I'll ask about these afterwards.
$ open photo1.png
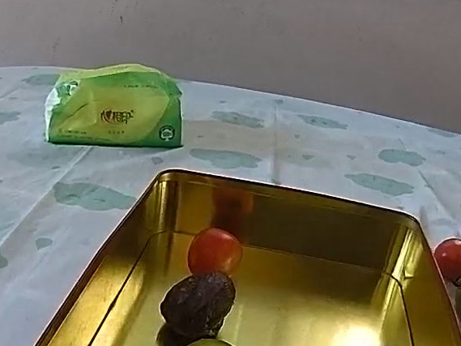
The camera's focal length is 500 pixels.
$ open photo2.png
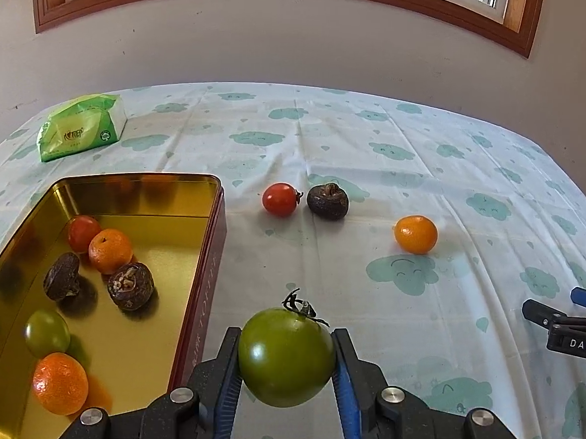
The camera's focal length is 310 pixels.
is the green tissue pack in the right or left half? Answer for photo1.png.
left
